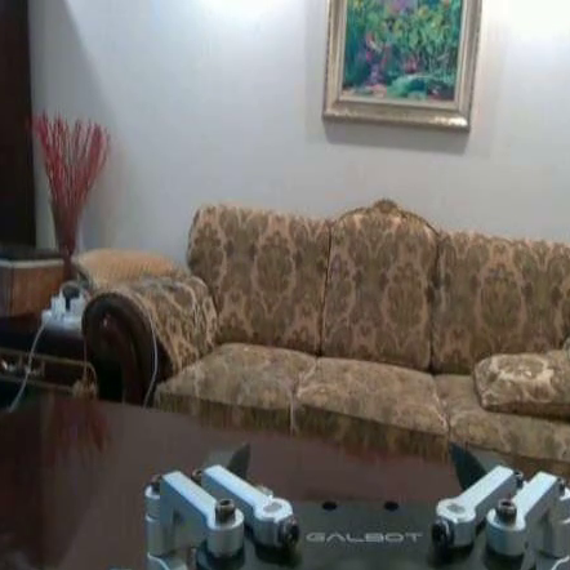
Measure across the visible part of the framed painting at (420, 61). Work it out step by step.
True size ≈ 78.2 cm
Edges: (328, 56), (475, 65)
Size in the image = √((475 − 328)² + (65 − 56)²) = 147 px
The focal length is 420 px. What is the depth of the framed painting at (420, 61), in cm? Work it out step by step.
Depth = focal length × true size / size in the image = 420 × 78.2 / 147 = 223.4 cm
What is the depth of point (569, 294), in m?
1.933
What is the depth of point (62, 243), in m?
2.400
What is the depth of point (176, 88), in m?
2.429
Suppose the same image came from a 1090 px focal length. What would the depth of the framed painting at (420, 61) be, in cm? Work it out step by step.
Depth = focal length × true size / size in the image = 1090 × 78.2 / 147 = 579.9 cm
